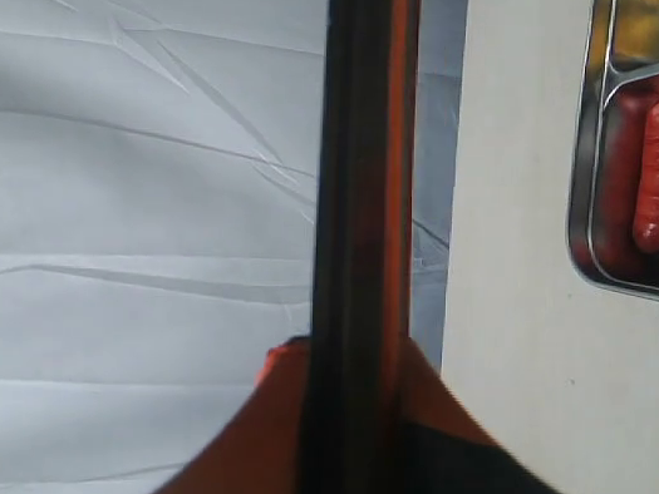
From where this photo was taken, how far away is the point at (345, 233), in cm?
Its depth is about 9.0 cm.
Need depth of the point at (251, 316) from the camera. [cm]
74.6 cm or so.
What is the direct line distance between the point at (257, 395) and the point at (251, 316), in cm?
Looks like 66.0 cm.
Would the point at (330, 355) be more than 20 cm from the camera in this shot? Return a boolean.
false
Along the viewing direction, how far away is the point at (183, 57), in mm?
Estimated at 719 mm.
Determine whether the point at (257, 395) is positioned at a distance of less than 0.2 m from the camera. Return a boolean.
true
